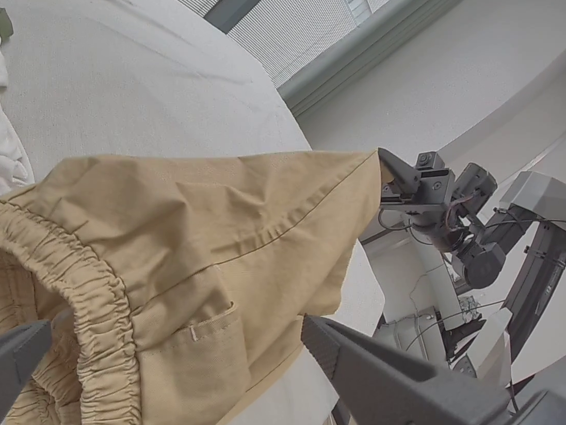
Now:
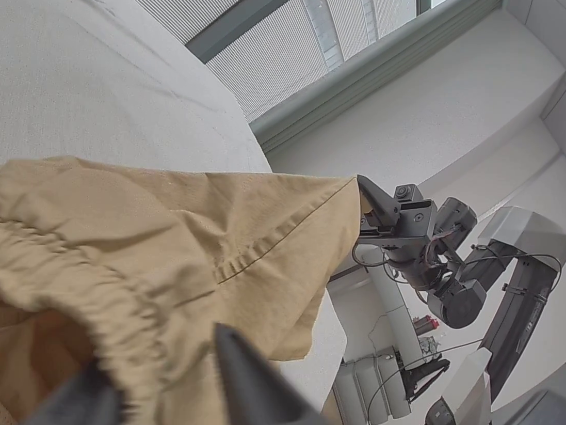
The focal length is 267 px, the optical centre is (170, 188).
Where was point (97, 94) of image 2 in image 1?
[132, 91]
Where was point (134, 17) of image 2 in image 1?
[151, 1]
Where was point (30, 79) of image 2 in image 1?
[73, 90]
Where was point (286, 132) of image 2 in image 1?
[317, 93]
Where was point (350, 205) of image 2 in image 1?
[372, 176]
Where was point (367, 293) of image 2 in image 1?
[406, 253]
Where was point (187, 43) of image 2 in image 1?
[207, 14]
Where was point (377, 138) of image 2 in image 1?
[410, 93]
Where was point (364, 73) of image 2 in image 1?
[390, 26]
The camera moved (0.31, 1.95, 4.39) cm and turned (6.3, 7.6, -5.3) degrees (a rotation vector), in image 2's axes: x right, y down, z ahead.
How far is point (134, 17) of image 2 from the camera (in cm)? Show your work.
In image 1: (151, 1)
Lens distortion: too large to triangulate
Depth by eye ~ 74.1 cm
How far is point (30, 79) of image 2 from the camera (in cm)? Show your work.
In image 1: (73, 90)
Lens distortion: too large to triangulate
Depth by eye ~ 27.2 cm
